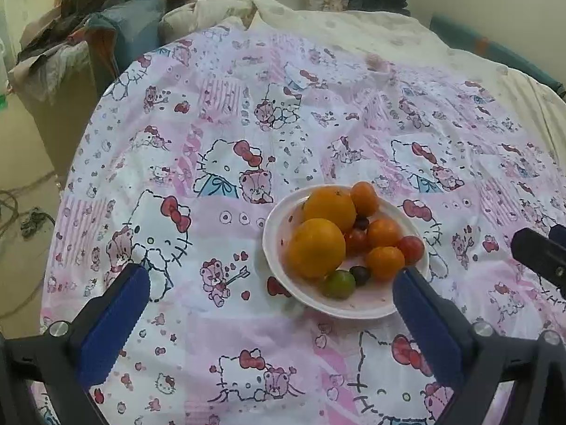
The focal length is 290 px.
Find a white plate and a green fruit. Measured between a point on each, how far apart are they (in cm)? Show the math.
White plate: at (371, 301), depth: about 27.6 cm
Green fruit: at (339, 286), depth: about 27.6 cm
Gap across the image: about 4.1 cm
Depth gap = 27.6 - 27.6 = 0.0 cm
Distance = sqrt(gap across the image^2 + depth gap^2) = sqrt(4.1^2 + 0.0^2) = 4.1 cm
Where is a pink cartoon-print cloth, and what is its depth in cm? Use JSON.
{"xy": [225, 377], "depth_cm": 20.3}
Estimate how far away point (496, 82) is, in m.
0.768
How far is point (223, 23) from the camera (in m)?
0.785
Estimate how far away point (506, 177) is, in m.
0.433
